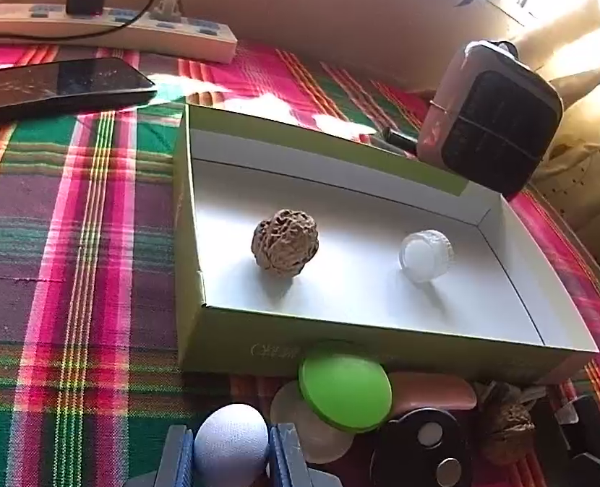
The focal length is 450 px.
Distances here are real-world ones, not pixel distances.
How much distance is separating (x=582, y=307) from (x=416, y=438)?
30.1 cm

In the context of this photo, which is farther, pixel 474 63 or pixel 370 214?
pixel 474 63

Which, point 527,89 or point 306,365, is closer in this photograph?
point 306,365

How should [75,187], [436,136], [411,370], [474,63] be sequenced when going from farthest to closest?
[436,136] → [474,63] → [75,187] → [411,370]

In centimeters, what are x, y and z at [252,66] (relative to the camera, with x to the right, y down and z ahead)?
(-4.3, -18.8, 44.4)

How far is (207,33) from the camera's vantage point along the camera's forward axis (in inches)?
15.69

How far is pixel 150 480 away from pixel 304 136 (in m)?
0.215

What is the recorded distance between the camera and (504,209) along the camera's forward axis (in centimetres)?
31.6

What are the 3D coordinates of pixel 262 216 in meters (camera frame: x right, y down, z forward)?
(-0.020, -0.014, 0.234)

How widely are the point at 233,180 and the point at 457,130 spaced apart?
21.1cm

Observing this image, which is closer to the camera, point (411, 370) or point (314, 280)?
point (411, 370)

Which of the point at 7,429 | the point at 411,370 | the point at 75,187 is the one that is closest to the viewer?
the point at 7,429

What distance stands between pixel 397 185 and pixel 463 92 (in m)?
0.121

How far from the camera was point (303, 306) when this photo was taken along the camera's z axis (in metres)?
0.196

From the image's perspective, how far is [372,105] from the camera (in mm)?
492

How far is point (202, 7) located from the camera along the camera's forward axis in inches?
20.04

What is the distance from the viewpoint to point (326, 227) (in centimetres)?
25.0

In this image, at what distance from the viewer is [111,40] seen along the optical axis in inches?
14.32

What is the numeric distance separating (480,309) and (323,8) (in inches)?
18.16

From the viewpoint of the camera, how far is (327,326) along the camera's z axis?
0.145 meters

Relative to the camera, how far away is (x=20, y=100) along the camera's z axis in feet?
0.741

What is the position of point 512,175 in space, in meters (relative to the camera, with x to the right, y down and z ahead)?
(0.195, -0.068, 0.376)

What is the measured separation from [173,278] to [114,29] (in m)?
0.300
